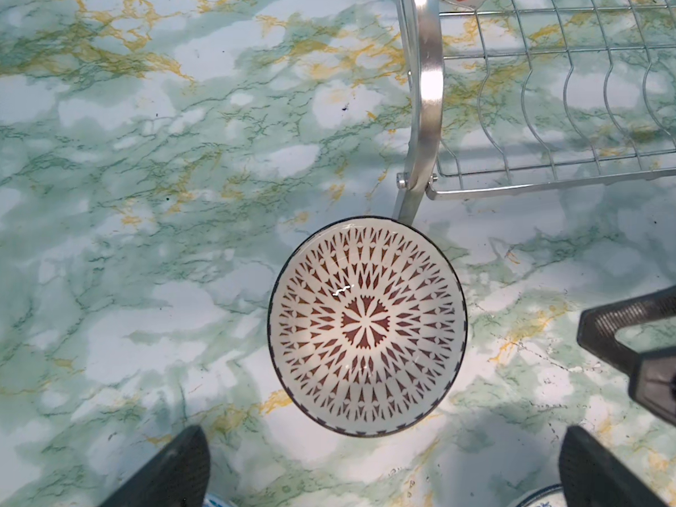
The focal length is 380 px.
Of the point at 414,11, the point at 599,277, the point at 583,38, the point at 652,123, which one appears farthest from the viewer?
the point at 583,38

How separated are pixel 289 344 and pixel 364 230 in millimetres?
79

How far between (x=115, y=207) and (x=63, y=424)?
0.138 meters

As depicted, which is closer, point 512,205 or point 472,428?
point 472,428

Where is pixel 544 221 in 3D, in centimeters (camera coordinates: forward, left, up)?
(29.5, -17.0, 2.4)

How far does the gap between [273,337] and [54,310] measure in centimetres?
16.9

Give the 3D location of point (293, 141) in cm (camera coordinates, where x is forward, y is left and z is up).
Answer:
(31.3, 3.5, 8.7)

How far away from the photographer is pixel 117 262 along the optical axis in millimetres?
291

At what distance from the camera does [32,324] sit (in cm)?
28.2

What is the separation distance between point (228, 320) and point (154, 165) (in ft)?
0.424

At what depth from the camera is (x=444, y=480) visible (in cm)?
25.5

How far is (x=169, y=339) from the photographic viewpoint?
278 millimetres

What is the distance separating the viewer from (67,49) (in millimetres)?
335

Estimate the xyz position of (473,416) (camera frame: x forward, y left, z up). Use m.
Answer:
(0.264, -0.096, -0.105)

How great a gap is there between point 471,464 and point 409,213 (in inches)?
6.46

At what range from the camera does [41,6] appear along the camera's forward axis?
0.345 metres

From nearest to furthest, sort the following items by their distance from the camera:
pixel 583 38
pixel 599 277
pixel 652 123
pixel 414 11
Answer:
1. pixel 414 11
2. pixel 599 277
3. pixel 652 123
4. pixel 583 38

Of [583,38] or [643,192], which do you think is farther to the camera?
[583,38]

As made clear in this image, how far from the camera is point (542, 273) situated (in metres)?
0.286

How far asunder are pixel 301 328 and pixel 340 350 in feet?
0.102

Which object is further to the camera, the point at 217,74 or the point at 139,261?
the point at 217,74

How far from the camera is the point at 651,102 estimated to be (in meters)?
0.321

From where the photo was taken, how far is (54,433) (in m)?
0.266
